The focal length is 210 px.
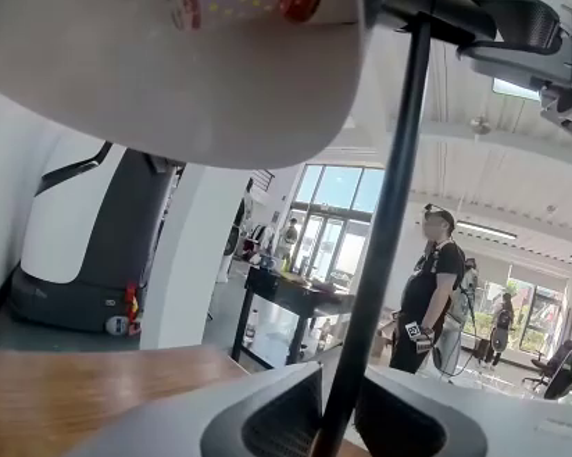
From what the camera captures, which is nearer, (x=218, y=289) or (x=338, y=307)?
(x=338, y=307)

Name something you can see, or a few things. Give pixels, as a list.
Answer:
- thin upright pole [376, 231]

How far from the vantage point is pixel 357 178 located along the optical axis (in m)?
6.82

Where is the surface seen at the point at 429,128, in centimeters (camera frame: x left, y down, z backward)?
(-148.4, -117.4, -188.6)

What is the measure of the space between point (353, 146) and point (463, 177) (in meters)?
4.10

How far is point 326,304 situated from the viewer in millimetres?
1139

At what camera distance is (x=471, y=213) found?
111.77 inches

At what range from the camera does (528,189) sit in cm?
174.0

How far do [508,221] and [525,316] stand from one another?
2903mm

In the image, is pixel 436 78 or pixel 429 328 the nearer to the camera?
pixel 429 328

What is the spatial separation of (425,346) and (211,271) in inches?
51.62

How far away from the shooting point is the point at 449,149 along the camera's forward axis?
2.15 meters

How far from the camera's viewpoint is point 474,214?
280.2 centimetres

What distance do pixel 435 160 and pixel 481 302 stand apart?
150.87 inches

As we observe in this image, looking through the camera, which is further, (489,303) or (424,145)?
(489,303)

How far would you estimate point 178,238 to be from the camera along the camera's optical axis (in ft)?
2.65

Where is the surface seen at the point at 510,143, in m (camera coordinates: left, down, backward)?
(-2.123, -0.991, -1.314)

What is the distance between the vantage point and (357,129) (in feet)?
20.26
